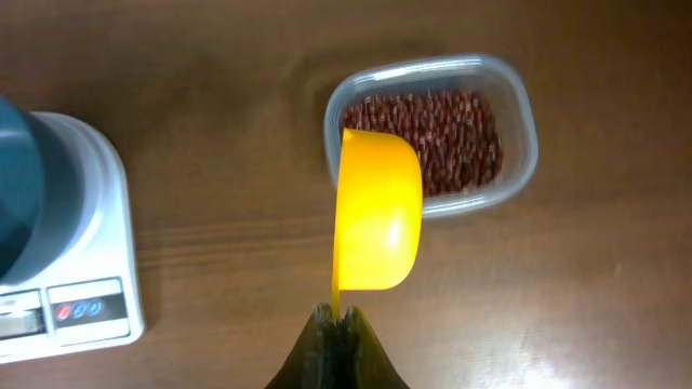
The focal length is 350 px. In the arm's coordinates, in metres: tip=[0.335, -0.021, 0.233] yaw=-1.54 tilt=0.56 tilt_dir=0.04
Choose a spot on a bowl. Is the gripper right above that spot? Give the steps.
Bowl: pixel (477, 71)
Spot straight below the gripper: (345, 263)
Error right in the picture ≈ 0.105 m
Error up in the picture ≈ 0.157 m
Picture right, in the arm's axes = (cos(yaw), sin(yaw)) = (cos(-1.54), sin(-1.54)) = (0.031, -1.000)
Picture up, in the arm's axes = (-sin(yaw), cos(yaw)) = (1.000, 0.031)
Move = error right × picture right + error up × picture up = 0.105 × (0.031, -1.000) + 0.157 × (1.000, 0.031) = (0.160, -0.100) m
New position = tip + move = (0.335, -0.021) + (0.160, -0.100) = (0.495, -0.121) m
Length of the move = √(0.160² + (-0.100)²) = 0.189 m
Lined up (within 0.02 m)? 0.189 ≥ 0.02, so no
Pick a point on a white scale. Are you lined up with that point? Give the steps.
White scale: pixel (70, 311)
Spot straight below the gripper: (345, 263)
Error right in the picture ≈ -0.248 m
Error up in the picture ≈ -0.045 m
Picture right, in the arm's axes = (cos(yaw), sin(yaw)) = (cos(-1.54), sin(-1.54)) = (0.031, -1.000)
Picture up, in the arm's axes = (-sin(yaw), cos(yaw)) = (1.000, 0.031)
Move = error right × picture right + error up × picture up = -0.248 × (0.031, -1.000) + (-0.045) × (1.000, 0.031) = (-0.053, 0.247) m
New position = tip + move = (0.335, -0.021) + (-0.053, 0.247) = (0.282, 0.226) m
Length of the move = √((-0.053)² + 0.247²) = 0.253 m
Lined up (within 0.02 m)? 0.253 ≥ 0.02, so no
